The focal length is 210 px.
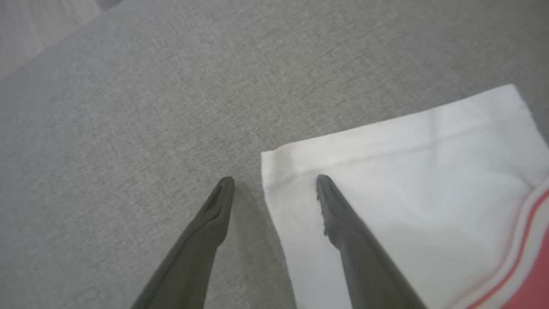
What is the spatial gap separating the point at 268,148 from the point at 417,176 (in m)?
0.077

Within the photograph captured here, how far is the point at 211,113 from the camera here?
0.393 ft

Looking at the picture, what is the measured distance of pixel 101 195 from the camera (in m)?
0.116

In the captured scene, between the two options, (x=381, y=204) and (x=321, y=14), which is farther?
(x=321, y=14)

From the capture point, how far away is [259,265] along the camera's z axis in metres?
0.104

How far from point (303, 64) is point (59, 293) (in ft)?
0.627

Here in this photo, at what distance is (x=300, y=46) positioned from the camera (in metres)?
0.124

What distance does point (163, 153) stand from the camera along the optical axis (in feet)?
0.386

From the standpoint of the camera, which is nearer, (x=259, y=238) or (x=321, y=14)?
(x=259, y=238)

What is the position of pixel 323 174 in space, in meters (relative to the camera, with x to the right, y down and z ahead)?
(0.024, 0.013, 0.100)

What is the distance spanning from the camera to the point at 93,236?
0.113m

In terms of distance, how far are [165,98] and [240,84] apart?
46 mm

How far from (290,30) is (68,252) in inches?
7.21

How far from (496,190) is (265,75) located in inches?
5.35

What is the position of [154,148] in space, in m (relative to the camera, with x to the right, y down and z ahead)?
(-0.068, 0.000, 0.119)

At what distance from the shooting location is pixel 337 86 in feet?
0.386

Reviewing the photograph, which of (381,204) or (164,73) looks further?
(164,73)

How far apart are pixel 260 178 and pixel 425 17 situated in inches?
5.43

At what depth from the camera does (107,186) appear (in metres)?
0.117

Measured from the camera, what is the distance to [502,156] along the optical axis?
4.06 inches

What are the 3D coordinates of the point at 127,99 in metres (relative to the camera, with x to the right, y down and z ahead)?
(-0.089, -0.029, 0.126)
